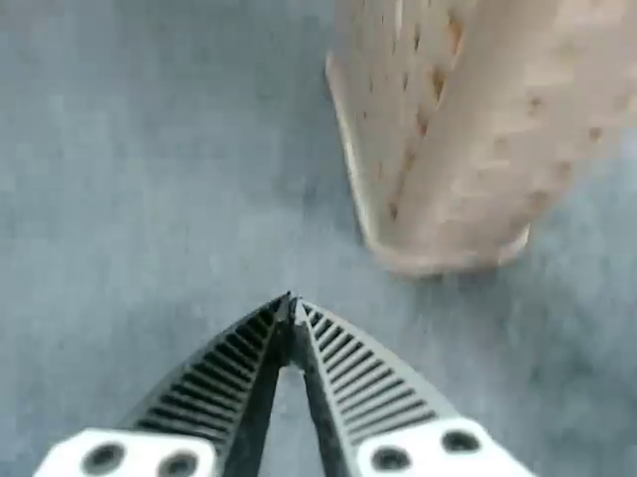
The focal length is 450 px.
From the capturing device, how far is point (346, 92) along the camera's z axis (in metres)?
0.222

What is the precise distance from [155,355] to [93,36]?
0.191 m

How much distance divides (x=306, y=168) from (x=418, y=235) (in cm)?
7.0

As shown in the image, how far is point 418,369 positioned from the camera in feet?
0.561

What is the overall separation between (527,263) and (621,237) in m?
0.050

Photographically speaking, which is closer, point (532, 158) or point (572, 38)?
point (572, 38)

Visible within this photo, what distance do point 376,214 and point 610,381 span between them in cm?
11.0

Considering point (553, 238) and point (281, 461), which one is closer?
point (281, 461)

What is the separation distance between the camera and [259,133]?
0.224 metres

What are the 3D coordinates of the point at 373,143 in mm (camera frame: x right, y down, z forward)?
(24, -40, 190)

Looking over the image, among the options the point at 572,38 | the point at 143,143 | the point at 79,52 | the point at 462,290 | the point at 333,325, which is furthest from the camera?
the point at 79,52

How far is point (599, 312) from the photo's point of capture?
187 millimetres

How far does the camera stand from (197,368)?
99 mm

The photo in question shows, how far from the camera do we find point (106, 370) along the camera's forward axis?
16.4cm

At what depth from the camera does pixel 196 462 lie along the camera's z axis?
0.232ft

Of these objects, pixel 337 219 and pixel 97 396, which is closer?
pixel 97 396

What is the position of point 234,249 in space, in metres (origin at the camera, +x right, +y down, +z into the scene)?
(-0.035, 0.005, 0.191)

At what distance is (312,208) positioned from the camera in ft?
0.669

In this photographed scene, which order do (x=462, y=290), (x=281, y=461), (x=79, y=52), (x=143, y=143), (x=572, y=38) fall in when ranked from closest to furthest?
(x=572, y=38)
(x=281, y=461)
(x=462, y=290)
(x=143, y=143)
(x=79, y=52)

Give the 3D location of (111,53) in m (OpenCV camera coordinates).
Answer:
(-0.112, -0.101, 0.247)

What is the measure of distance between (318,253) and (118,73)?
14.9cm

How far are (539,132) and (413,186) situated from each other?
0.141 feet

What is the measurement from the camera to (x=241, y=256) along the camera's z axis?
0.190 m
